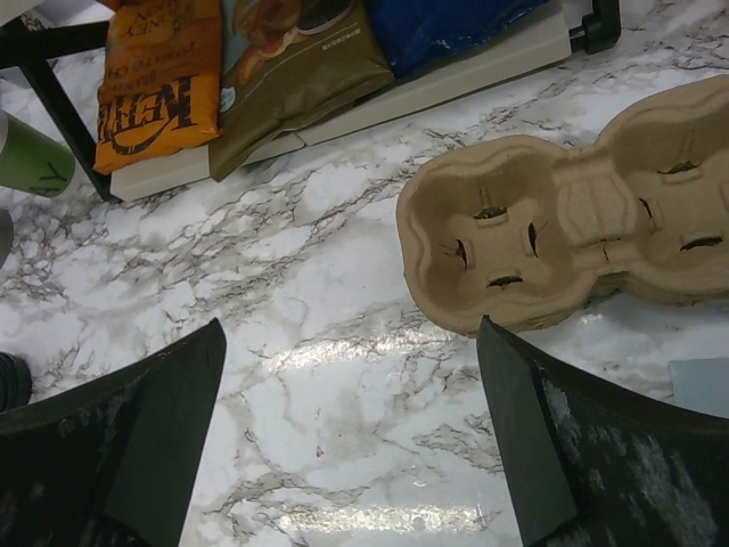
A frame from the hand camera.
true distance the cardboard cup carrier at 570,228 to the spot at pixel 97,150	45.8 cm
camera range to the cardboard cup carrier at 570,228	23.5 cm
depth reading for the spot at pixel 606,467	7.0 cm
